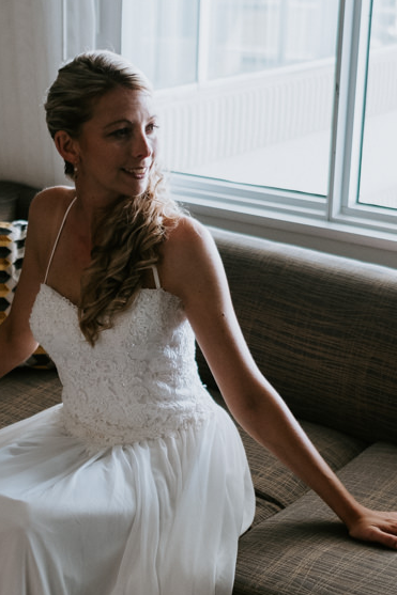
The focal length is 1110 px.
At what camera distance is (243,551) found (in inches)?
81.2

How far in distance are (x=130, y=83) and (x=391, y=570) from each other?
1.02 meters

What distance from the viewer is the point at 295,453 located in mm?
2064

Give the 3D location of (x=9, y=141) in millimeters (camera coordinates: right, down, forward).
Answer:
(-591, -487, 3459)

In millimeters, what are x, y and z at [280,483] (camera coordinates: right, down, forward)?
(177, 401, 2374)

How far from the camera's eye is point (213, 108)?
342 cm

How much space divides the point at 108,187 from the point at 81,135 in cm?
11

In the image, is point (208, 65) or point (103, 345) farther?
point (208, 65)

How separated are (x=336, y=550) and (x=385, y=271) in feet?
2.84

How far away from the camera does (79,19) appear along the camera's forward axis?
3249 millimetres

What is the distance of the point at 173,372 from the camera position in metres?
2.20

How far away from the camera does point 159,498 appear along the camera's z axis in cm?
203

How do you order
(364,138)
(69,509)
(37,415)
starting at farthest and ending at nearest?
1. (364,138)
2. (37,415)
3. (69,509)

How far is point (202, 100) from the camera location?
3.42 metres

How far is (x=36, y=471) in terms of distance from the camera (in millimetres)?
2058

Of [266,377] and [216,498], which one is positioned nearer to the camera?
[216,498]

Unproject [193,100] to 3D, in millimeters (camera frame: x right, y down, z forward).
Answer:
(-17, -605, 3436)

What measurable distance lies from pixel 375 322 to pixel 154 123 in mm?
766

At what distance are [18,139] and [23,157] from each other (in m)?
0.06

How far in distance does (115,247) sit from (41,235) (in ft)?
0.88

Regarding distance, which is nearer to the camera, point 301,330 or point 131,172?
point 131,172

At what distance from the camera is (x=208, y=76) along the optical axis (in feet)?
11.2

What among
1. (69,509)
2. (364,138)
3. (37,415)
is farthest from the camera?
(364,138)
